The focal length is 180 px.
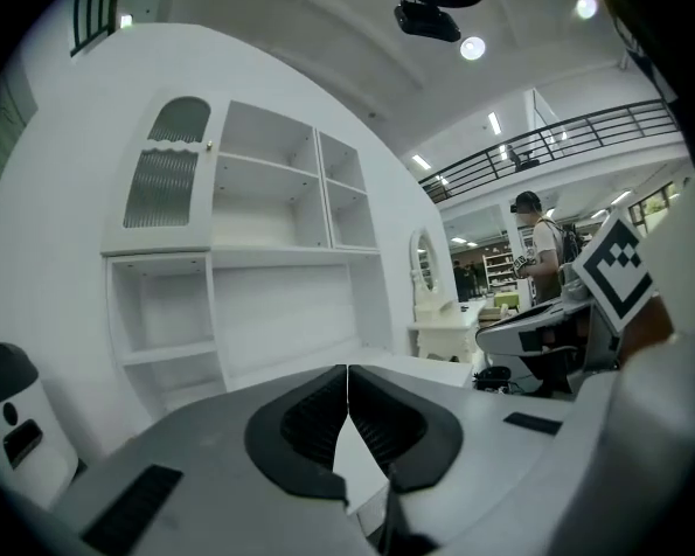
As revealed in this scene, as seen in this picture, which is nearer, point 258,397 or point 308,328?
point 258,397

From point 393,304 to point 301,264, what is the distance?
0.71m

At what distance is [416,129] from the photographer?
369.0 centimetres

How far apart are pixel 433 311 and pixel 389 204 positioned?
0.93 metres

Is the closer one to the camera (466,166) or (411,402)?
(411,402)

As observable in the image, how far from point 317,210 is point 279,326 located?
509mm

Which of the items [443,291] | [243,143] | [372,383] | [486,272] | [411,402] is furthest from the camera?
[486,272]

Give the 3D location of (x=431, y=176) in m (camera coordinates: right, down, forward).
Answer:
(2.261, -2.708, 4.119)

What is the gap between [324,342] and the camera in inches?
32.73

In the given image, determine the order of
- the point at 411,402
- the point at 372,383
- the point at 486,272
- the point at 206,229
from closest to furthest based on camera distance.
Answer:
the point at 411,402 < the point at 372,383 < the point at 206,229 < the point at 486,272

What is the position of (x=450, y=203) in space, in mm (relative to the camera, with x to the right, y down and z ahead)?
(2559, -1846, 3870)

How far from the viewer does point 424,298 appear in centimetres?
140.6

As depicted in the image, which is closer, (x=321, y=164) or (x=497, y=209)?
(x=321, y=164)

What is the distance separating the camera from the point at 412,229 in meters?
1.59

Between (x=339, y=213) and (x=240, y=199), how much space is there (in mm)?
536

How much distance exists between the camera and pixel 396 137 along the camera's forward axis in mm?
4015

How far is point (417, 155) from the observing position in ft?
14.31

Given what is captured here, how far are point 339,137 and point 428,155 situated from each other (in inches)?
182.25

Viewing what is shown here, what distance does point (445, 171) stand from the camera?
3893mm

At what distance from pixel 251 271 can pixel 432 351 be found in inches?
48.92

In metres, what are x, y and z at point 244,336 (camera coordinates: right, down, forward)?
(-0.403, 0.233, 0.612)

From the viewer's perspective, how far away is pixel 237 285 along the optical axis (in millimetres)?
626

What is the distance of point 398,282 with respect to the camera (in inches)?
50.78
